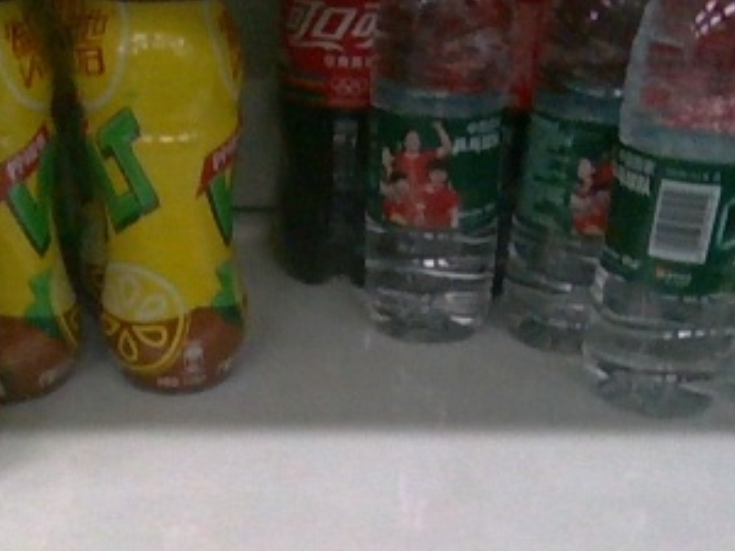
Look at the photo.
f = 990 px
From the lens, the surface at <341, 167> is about 52 centimeters away.
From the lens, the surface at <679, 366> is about 43 centimeters away.
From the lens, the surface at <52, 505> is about 36 centimeters away.
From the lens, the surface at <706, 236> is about 40 centimeters away.
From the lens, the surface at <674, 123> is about 40 centimeters away.
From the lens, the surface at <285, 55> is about 52 centimeters away.
